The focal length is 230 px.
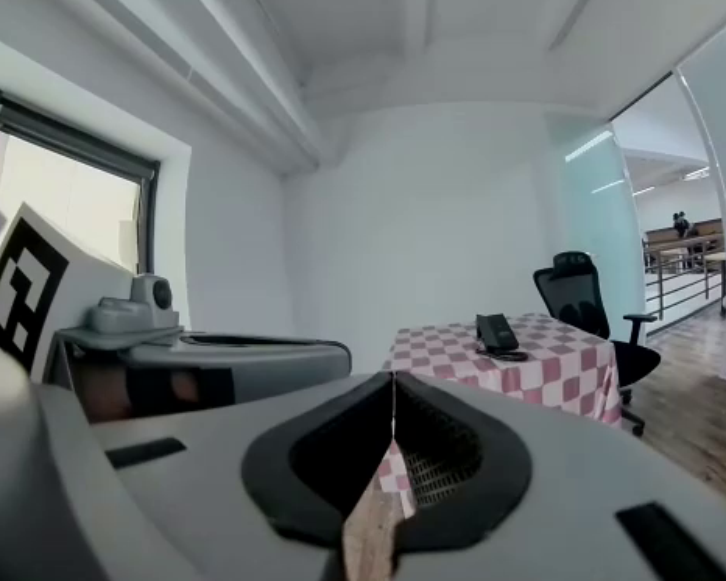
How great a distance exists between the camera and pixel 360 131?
1.723m

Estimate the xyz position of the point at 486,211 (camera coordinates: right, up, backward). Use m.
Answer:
(0.965, 0.608, -1.603)

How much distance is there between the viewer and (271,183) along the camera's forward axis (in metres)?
1.745

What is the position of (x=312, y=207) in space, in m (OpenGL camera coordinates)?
(-0.432, 0.675, -1.869)

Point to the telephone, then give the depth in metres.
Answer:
(499, 335), 0.770 metres

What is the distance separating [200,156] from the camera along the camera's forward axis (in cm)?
102.1

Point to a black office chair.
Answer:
(595, 309)

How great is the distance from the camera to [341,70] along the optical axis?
1775 mm

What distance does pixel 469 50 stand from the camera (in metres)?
1.500

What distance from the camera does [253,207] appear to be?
1.527 metres

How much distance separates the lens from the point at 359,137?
1731 millimetres

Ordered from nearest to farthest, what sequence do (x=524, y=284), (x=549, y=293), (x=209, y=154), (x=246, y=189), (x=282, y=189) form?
(x=209, y=154), (x=549, y=293), (x=246, y=189), (x=524, y=284), (x=282, y=189)

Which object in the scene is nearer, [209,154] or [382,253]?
[209,154]

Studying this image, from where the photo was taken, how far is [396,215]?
174.2cm

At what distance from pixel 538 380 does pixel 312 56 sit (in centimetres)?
310.0

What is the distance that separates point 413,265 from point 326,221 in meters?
0.788

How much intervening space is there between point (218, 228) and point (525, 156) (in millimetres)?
2312

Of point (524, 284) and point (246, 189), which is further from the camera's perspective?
point (524, 284)

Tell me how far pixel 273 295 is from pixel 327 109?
1.761m
